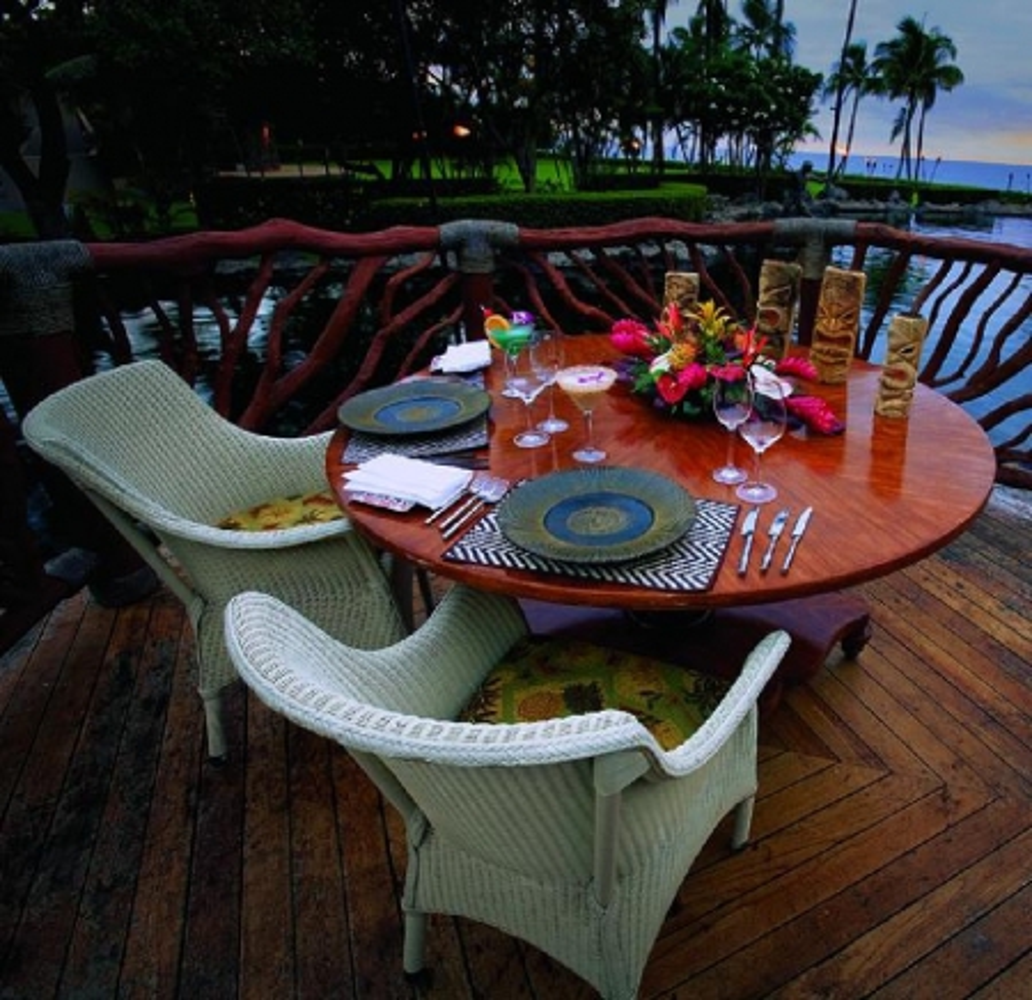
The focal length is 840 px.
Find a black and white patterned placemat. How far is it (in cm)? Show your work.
Position in the image: (640, 572)
Opposite edges: (446, 556), (725, 551)
Size in pixels = sqrt((725 - 446)^2 + (556 - 551)^2) = 279 px
True size ≈ 41.4 cm
Distance = focal length * true size / size in pixels = 840 * 41.4 / 279 = 124.6 cm
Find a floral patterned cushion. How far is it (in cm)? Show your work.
Position in the image: (595, 689)
Opposite edges: (485, 680), (723, 696)
Size in pixels = sqrt((723 - 485)^2 + (696 - 680)^2) = 239 px
True size ≈ 38.9 cm
Distance = focal length * true size / size in pixels = 840 * 38.9 / 239 = 136.7 cm
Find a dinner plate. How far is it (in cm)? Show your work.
Position in the image: (597, 514)
Opposite edges: (498, 519), (693, 510)
Size in pixels = sqrt((693 - 498)^2 + (519 - 510)^2) = 195 px
True size ≈ 30.4 cm
Distance = focal length * true size / size in pixels = 840 * 30.4 / 195 = 131.0 cm
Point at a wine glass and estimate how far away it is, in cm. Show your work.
Position in the image: (762, 432)
Opposite edges: (753, 503), (769, 377)
Size in pixels = sqrt((769 - 753)^2 + (503 - 377)^2) = 127 px
True size ≈ 21.4 cm
Distance = focal length * true size / size in pixels = 840 * 21.4 / 127 = 141.5 cm
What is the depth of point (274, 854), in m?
1.530
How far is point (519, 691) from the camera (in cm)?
136.9
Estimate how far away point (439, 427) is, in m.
1.619
